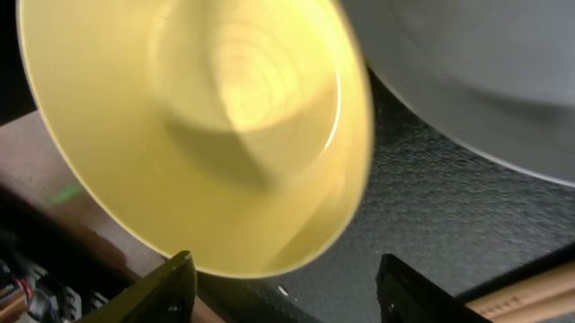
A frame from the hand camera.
Are you pointing at the yellow bowl at (202, 93) closely enough that the miss is under 0.03m?
Answer:
no
Measured only along the gripper's pointing direction, how far away from the fingertips is the yellow bowl at (202, 93)? Reply in plain English.
Answer:
The yellow bowl at (202, 93) lies ahead of the gripper tips, along the gripper axis, by 0.063m.
